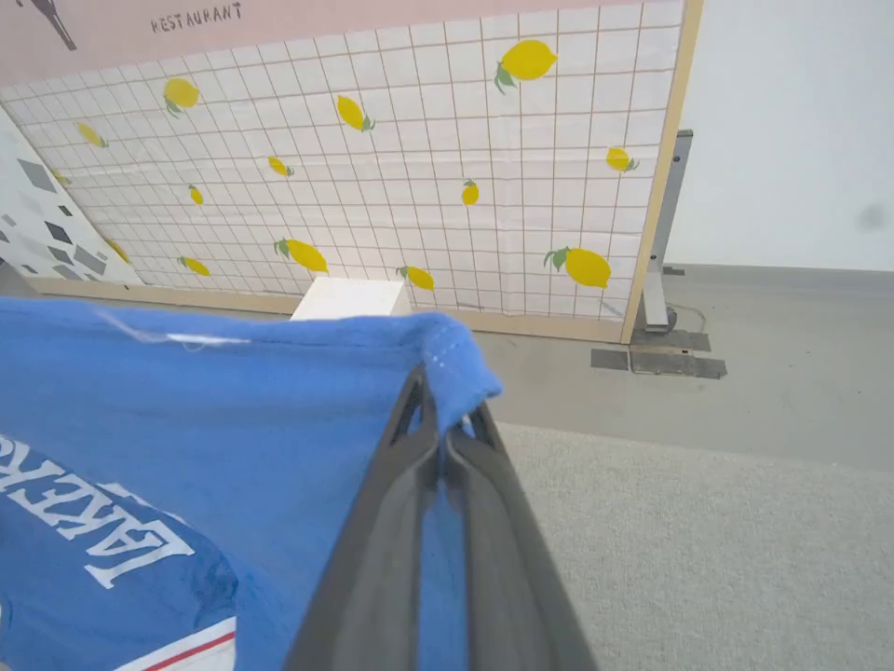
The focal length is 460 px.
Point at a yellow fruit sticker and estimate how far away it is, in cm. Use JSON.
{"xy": [589, 268], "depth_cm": 83.2}
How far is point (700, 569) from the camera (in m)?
0.351
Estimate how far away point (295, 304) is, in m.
1.136
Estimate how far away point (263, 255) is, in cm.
104.2
